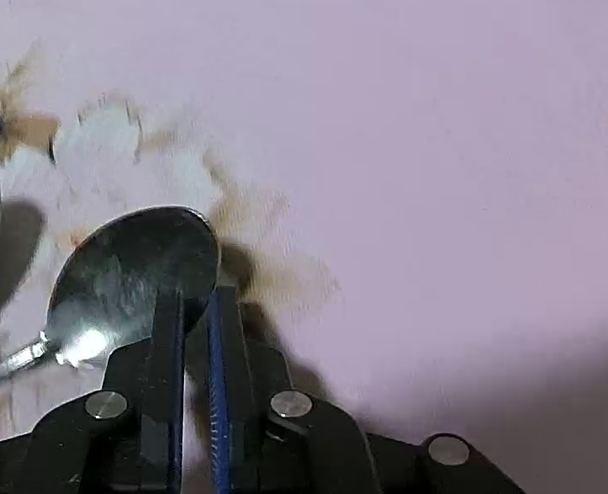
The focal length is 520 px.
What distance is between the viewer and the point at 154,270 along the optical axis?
12.6 cm

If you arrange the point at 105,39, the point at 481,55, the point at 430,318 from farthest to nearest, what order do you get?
1. the point at 105,39
2. the point at 481,55
3. the point at 430,318

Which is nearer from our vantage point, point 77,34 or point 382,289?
point 382,289

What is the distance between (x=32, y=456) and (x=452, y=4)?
171 millimetres

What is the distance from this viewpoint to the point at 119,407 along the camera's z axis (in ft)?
0.26

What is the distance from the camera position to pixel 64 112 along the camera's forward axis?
16.6 cm

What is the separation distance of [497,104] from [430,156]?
0.03 metres

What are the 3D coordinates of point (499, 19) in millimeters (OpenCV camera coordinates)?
(69, -71, 152)

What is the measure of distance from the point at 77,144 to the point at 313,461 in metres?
0.13

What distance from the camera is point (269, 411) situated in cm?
8.5

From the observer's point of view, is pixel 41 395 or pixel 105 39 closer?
pixel 41 395

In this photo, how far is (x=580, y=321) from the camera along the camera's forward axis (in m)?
0.11

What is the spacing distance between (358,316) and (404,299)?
0.01m

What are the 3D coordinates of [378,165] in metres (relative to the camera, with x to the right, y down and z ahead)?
(0.021, -0.022, 0.140)

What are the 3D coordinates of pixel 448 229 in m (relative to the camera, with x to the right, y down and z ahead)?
(0.037, -0.004, 0.130)

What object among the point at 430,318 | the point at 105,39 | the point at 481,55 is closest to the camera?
the point at 430,318

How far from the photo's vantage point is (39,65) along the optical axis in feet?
0.59

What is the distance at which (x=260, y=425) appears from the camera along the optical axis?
84 mm

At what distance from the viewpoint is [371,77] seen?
0.15 m

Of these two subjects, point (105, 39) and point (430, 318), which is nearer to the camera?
point (430, 318)

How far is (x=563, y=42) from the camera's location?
0.14 metres

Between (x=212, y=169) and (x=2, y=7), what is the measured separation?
164 mm

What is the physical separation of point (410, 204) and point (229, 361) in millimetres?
65
